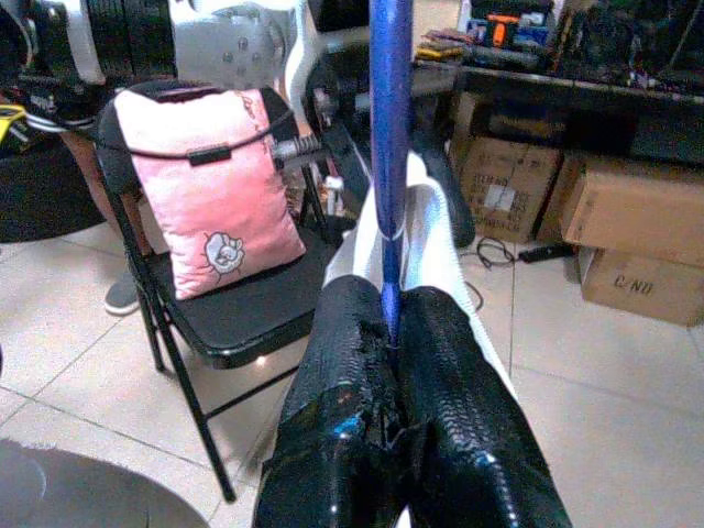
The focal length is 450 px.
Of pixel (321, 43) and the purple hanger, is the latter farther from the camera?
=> No purple hanger visible
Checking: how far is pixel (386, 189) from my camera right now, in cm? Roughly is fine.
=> About 8 centimeters
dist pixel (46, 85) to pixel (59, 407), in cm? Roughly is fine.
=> About 109 centimeters
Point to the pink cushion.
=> (204, 210)
